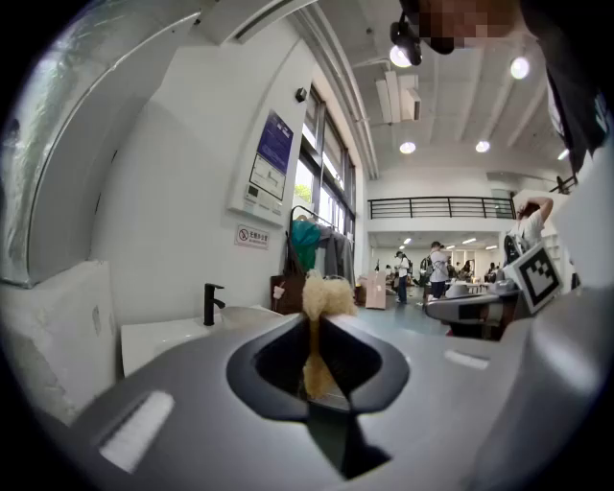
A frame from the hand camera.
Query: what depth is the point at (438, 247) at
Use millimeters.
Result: 2465 millimeters.
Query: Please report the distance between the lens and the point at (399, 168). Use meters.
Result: 4.597 meters.
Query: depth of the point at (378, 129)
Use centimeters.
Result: 367.9 centimeters.
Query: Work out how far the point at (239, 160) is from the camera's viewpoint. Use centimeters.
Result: 70.5 centimeters.
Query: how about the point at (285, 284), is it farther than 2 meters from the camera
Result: No.
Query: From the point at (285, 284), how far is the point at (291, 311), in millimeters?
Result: 179 millimeters.
